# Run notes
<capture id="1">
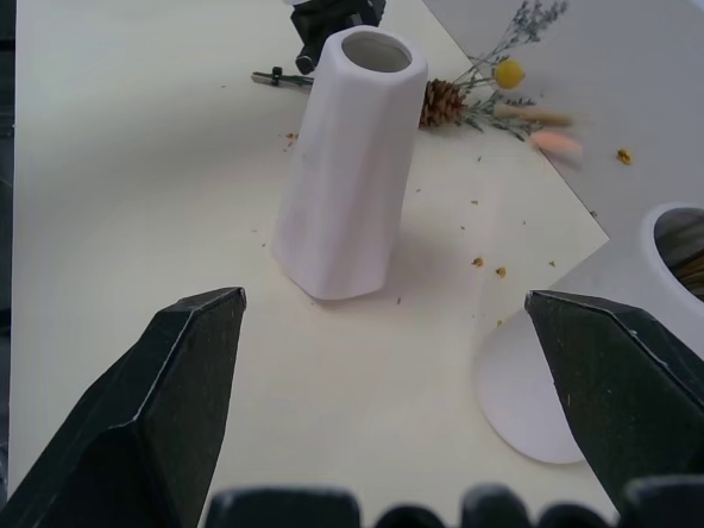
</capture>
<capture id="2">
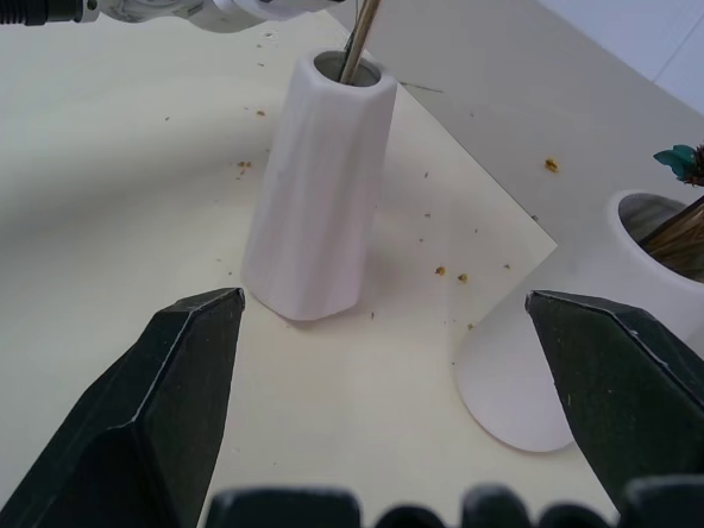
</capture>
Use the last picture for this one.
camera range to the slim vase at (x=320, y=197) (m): 0.217
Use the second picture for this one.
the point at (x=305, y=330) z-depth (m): 0.277
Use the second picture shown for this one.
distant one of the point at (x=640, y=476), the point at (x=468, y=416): point at (x=468, y=416)
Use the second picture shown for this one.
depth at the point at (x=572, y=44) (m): 0.689
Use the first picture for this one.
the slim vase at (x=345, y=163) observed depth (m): 0.209
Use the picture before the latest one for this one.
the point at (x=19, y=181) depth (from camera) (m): 0.290
